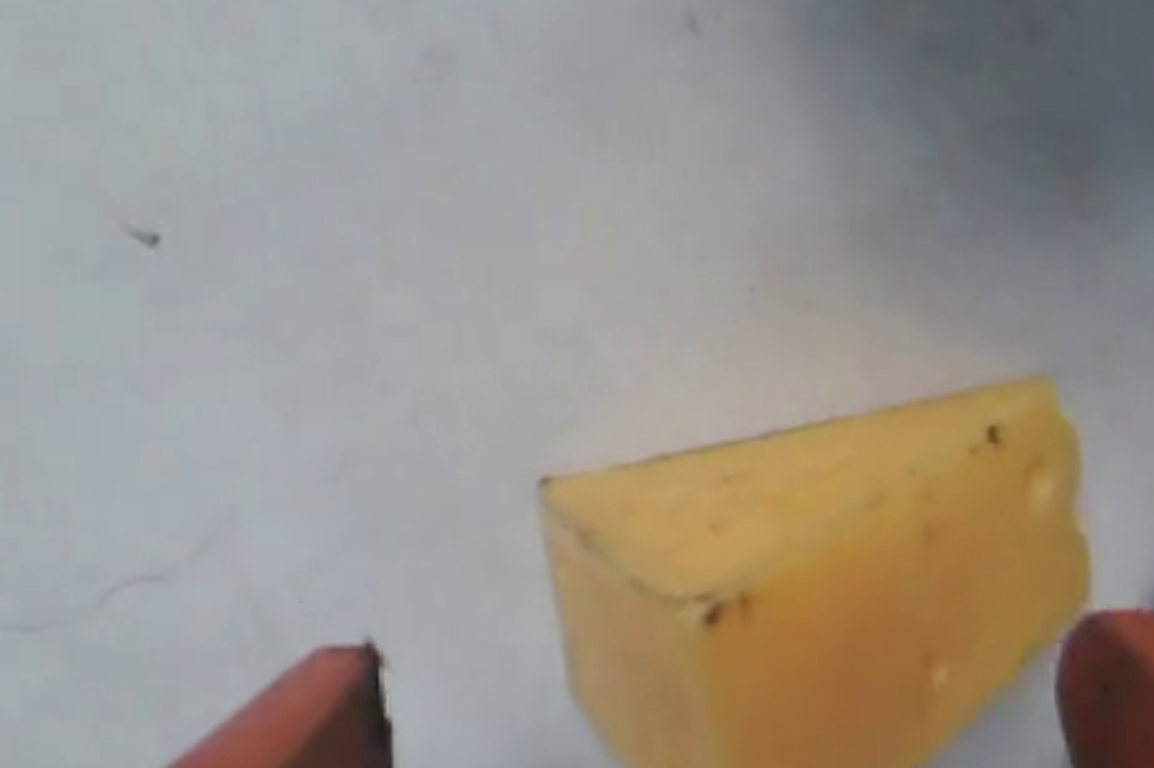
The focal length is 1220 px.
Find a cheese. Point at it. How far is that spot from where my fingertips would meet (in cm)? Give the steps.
Where the fingertips would meet: at (749, 737), depth ≈ 12.0 cm
Cheese: at (796, 607), depth ≈ 11.9 cm
Forward = object depth − fingertip depth = 11.9 − 12.0 = -0.1 cm
Right of the fingertips ≈ 0.5 cm
Down from the fingertips ≈ -1.3 cm
Total distance = √(forward² + right² + down²) = √((-0.1)² + 0.5² + (-1.3)²) = 1.4 cm
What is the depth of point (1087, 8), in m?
0.152
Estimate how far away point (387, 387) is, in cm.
15.5
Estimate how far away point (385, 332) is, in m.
0.153
